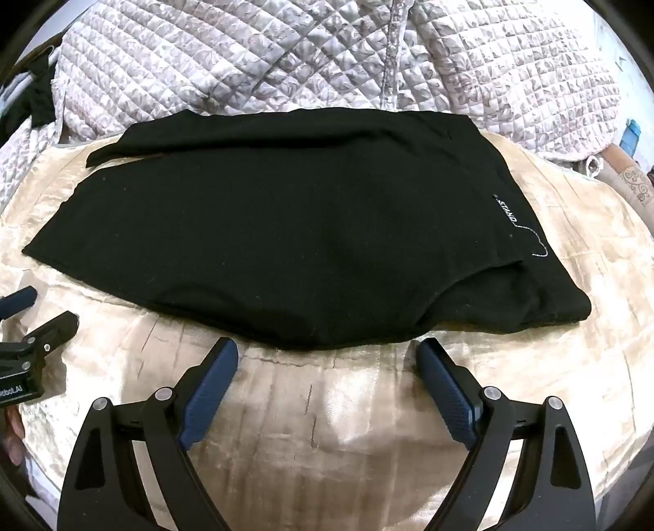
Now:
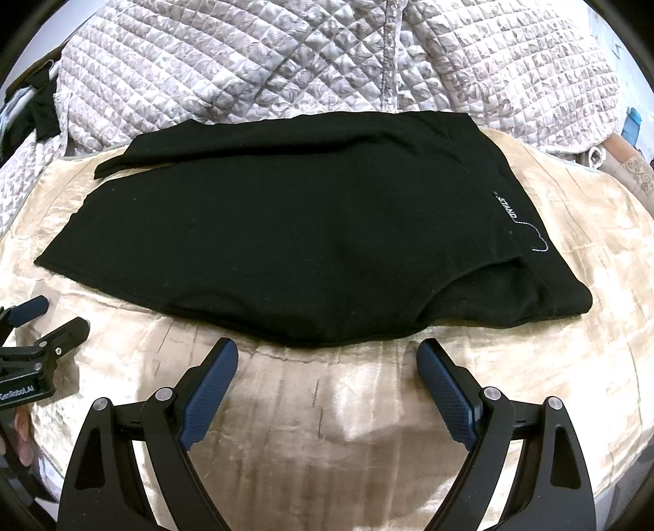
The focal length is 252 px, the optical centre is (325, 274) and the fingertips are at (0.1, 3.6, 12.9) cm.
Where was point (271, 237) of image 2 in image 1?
[263, 232]
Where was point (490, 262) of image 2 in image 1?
[491, 264]
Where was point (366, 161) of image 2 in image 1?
[363, 158]
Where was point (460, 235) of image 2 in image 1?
[460, 237]
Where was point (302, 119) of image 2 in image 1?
[300, 114]
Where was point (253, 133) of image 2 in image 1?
[249, 125]
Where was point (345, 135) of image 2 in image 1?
[343, 131]
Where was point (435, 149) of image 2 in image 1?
[434, 149]
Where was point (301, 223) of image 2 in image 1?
[295, 219]
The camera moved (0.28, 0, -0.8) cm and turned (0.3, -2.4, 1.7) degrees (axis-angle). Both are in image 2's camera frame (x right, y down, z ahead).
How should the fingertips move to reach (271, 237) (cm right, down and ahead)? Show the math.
Same point in image 1: (263, 232)
Lens distortion: small
With the camera's turn undone = (263, 232) rotated by (-0.3, 2.4, -1.7) degrees = (273, 235)
Disparity in x = 273 - 271 = 2 px, too small to triangulate
Depth ≈ 15.9 cm
Right of the camera = (x - centre x) × depth / focal length = (271 - 325) × 15.9 / 252 = -3.4 cm
Down from the camera = (y - centre y) × depth / focal length = (237 - 274) × 15.9 / 252 = -2.3 cm
Offset = (right, down, depth) - fingertips = (-3.4, -2.3, 15.9) - (0.1, 3.6, 12.9) = (-3.5, -5.9, 3.0) cm
Between the fingers? no
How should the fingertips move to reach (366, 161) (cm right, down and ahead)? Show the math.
Same point in image 1: (363, 158)
Lens distortion: small
With the camera's turn undone = (363, 158) rotated by (-0.3, 2.4, -1.7) degrees = (370, 158)
Disparity in x = 370 - 366 = 4 px, too small to triangulate
Depth ≈ 20.3 cm
Right of the camera ≈ 3.6 cm
Down from the camera ≈ -9.9 cm
Offset = (right, down, depth) - fingertips = (3.6, -9.9, 20.3) - (0.1, 3.6, 12.9) = (3.5, -13.5, 7.4) cm
Between the fingers? no
